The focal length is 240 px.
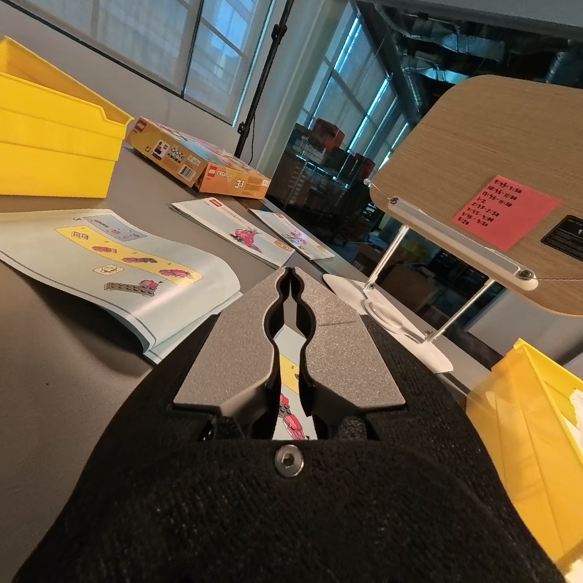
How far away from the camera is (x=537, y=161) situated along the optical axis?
0.307 meters

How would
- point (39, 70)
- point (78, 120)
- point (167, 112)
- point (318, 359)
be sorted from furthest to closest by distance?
point (167, 112)
point (39, 70)
point (78, 120)
point (318, 359)

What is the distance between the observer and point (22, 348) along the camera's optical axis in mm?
138

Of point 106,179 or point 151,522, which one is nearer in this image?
point 151,522

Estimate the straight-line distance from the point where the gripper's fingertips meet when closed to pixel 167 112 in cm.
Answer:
337.0

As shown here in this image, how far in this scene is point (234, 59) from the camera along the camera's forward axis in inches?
110.48

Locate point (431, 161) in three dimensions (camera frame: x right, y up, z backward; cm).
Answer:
(21.7, 20.0, -37.8)

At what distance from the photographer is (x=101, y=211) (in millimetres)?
280

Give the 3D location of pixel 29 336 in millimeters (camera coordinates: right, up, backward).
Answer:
(-155, -27, -145)

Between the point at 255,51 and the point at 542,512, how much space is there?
160.41 inches

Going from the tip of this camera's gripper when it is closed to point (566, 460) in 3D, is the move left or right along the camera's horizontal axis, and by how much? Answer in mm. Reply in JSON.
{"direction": "right", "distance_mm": 148}

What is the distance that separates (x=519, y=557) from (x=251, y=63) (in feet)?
13.297

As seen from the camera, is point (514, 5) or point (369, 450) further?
point (514, 5)

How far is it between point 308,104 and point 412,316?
4.445 metres

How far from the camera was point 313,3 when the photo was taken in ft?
8.716

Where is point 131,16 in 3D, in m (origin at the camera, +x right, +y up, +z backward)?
(-1.357, 2.335, -2.080)

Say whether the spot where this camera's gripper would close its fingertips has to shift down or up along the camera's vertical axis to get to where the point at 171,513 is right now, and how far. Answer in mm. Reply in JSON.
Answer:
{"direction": "down", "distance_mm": 53}

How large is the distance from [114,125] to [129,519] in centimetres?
34.2

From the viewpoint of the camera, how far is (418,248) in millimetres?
4155

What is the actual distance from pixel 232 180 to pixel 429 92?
5.507m

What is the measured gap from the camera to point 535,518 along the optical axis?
0.124 metres

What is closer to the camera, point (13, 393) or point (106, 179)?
point (13, 393)

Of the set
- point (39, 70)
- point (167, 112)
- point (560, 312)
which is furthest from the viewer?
point (167, 112)

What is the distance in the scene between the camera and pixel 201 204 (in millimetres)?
433

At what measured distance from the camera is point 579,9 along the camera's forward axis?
169.2 cm

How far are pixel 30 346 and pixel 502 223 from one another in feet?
1.538

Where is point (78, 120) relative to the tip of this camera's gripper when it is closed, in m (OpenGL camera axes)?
(-0.201, 0.149, -0.078)
